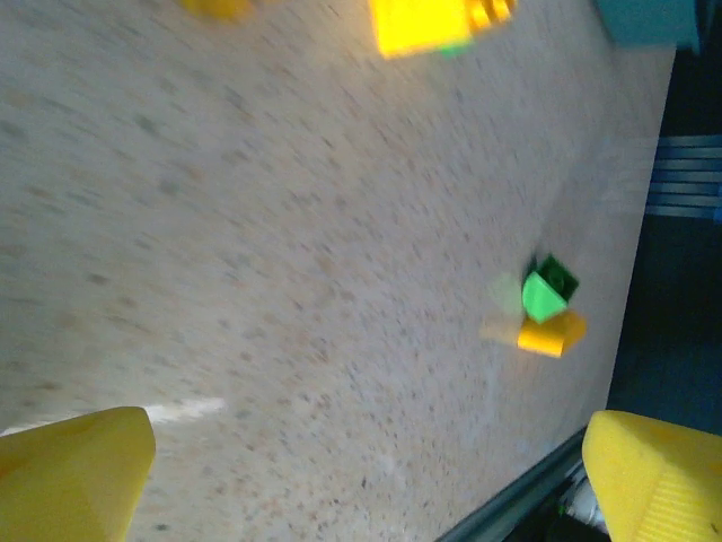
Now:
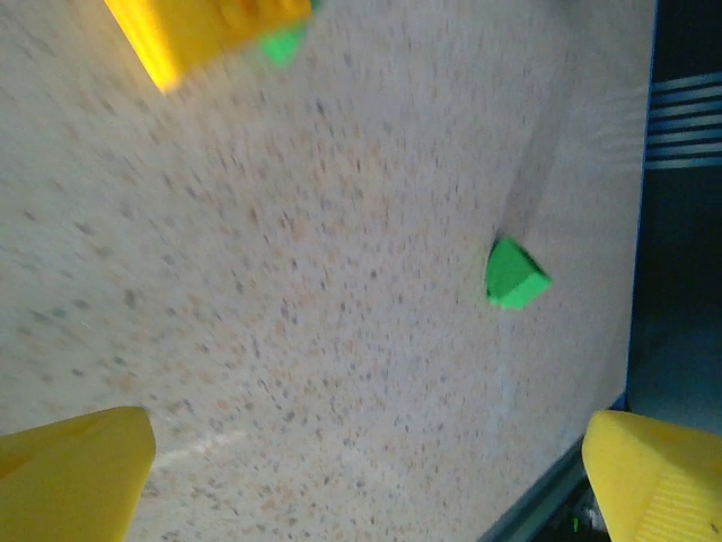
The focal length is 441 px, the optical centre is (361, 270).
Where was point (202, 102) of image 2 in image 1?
[399, 71]
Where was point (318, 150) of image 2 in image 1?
[452, 127]
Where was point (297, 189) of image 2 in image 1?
[436, 153]
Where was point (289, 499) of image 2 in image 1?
[390, 402]
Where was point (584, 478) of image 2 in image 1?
[567, 478]
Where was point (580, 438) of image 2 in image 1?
[569, 439]
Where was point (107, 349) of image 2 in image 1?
[322, 237]
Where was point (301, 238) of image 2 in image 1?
[433, 193]
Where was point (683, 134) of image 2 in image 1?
[681, 186]
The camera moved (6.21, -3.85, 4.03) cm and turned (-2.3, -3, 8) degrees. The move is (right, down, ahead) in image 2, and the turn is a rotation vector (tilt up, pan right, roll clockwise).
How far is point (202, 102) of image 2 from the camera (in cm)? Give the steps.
Same point in image 1: (399, 71)
Lens distortion: small
With the camera's turn undone = (399, 71) rotated by (2.3, 3, -8) degrees = (393, 43)
Disparity in x = 393 - 202 = 191 px
Pixels from centre = 393 - 361 = 32 px
Depth = (focal length * move right - pixels from centre * move ahead) / disparity = (441 * 6.21 - 32 * 4.03) / 191 = (2738.61 - 128.96) / 191 = 2609.65 / 191 = 13.7 cm
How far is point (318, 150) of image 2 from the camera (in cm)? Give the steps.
Same point in image 1: (452, 127)
Lens distortion: small
With the camera's turn undone = (452, 127) rotated by (2.3, 3, -8) degrees = (455, 92)
Disparity in x = 455 - 318 = 137 px
Pixels from centre = 455 - 361 = 94 px
Depth = (focal length * move right - pixels from centre * move ahead) / disparity = (441 * 6.21 - 94 * 4.03) / 137 = (2738.61 - 378.82) / 137 = 2359.79 / 137 = 17.2 cm
